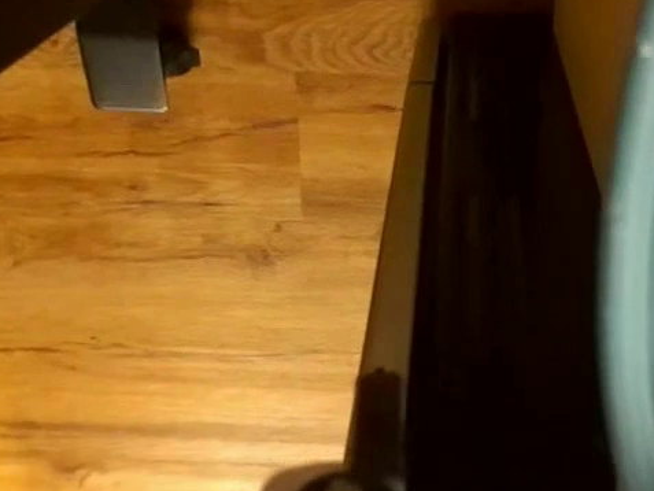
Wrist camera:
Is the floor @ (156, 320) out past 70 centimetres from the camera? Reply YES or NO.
YES

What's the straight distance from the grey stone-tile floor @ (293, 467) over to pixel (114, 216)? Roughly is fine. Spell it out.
not in this picture

